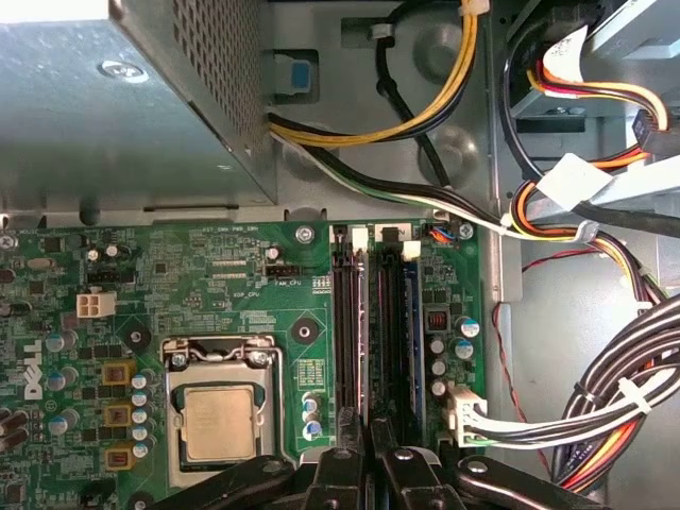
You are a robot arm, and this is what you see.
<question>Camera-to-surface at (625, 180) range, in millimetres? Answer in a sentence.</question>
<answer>It's about 113 mm away.</answer>
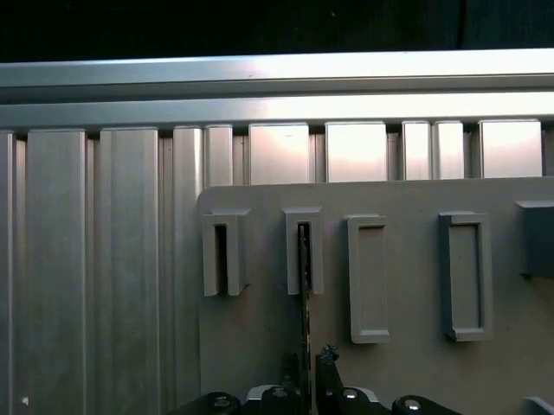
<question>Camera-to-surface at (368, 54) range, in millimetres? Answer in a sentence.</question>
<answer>It's about 175 mm away.</answer>
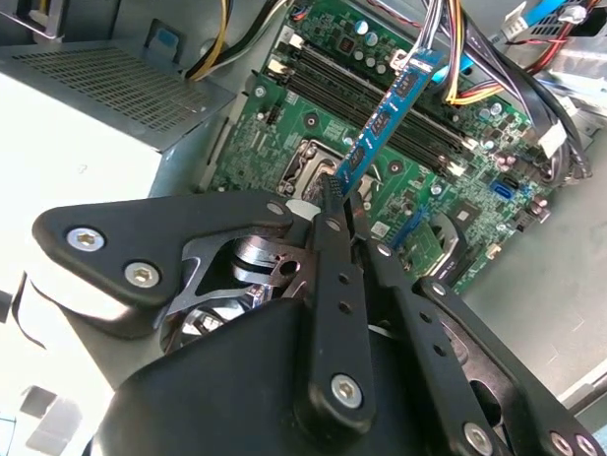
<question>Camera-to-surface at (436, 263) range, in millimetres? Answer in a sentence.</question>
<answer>It's about 262 mm away.</answer>
